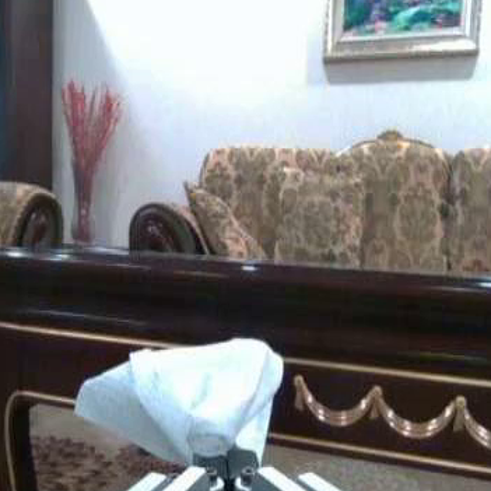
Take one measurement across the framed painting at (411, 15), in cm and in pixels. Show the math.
Physical size ≈ 76.3 cm
Edges: (328, 15), (480, 15)
Size in the image = 480 - 328 = 152 px
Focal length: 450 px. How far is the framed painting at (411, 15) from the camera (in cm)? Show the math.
Distance = focal length × physical size / size in the image = 450 × 76.3 / 152 = 225.9 cm
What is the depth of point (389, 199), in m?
2.210
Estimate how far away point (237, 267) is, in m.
0.674
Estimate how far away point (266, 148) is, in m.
2.402
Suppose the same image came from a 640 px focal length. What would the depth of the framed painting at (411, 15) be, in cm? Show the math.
Distance = focal length × physical size / size in the image = 640 × 76.3 / 152 = 321.3 cm
